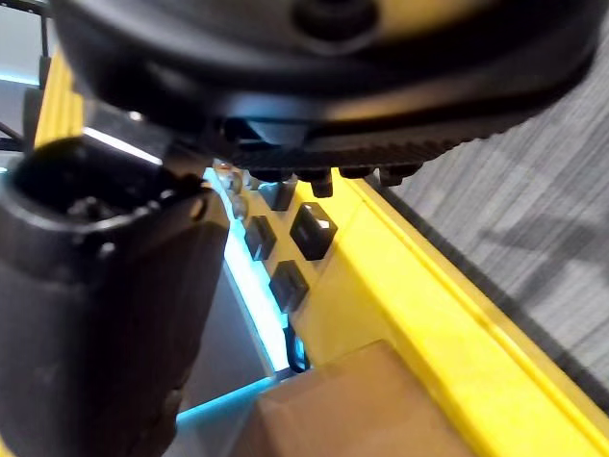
Depth comparison of the spot at <372, 409> and the spot at <366, 262>: the farther is the spot at <366, 262>.
